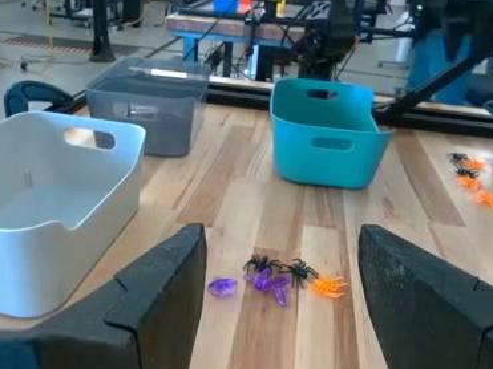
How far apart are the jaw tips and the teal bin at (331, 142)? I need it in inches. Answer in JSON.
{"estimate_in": 15.4}
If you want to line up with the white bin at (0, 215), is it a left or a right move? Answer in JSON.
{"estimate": "left"}
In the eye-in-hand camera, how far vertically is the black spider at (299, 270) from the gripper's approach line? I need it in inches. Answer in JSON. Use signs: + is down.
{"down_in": 5.9}
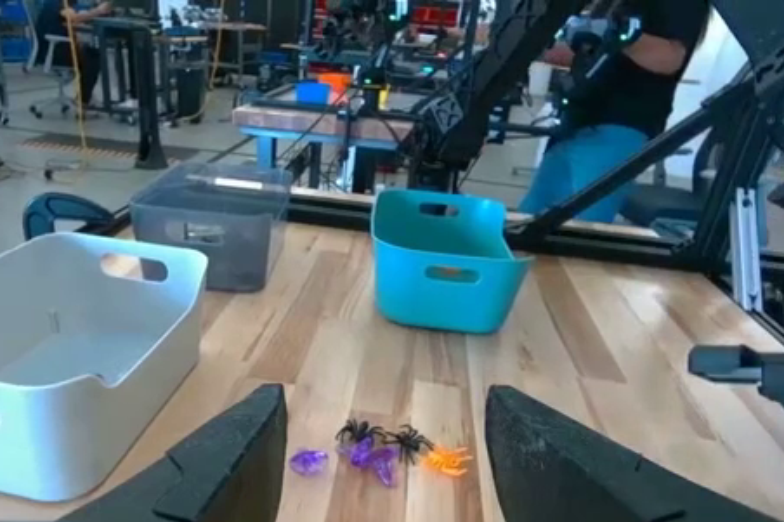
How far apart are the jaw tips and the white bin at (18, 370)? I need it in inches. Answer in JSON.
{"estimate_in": 15.1}
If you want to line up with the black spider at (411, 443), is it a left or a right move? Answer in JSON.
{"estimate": "right"}
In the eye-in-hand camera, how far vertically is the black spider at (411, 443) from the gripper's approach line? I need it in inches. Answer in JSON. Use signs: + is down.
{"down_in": 5.8}
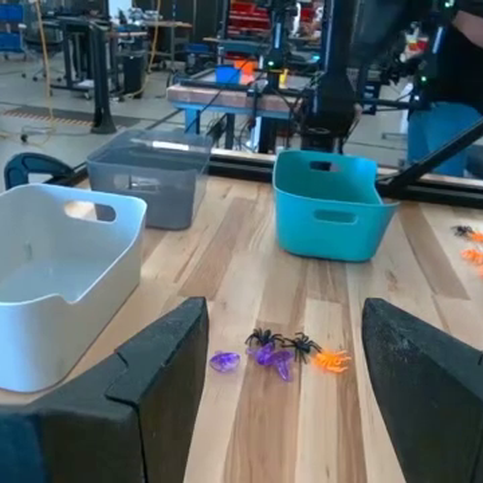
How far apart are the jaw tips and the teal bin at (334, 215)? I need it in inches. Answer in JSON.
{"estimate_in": 15.2}
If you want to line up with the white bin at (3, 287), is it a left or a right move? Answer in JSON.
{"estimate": "left"}
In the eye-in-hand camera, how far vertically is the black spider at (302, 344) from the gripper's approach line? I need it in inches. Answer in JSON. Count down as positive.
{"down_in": 5.9}
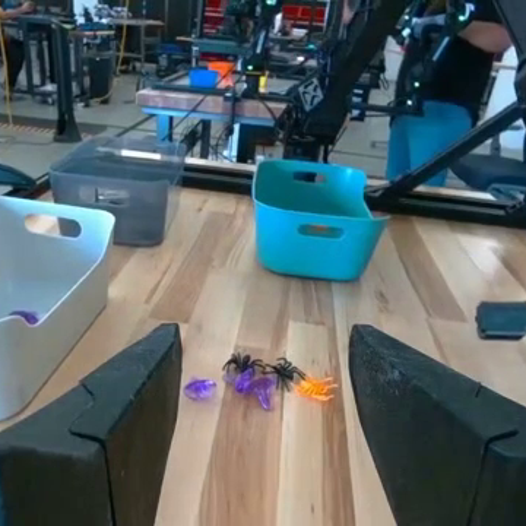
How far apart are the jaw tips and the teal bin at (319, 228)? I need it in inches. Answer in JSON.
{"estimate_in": 15.9}
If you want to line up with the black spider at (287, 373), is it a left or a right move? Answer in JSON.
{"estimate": "right"}
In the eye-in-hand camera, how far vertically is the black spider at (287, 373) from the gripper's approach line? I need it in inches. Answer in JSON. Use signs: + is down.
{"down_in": 5.8}
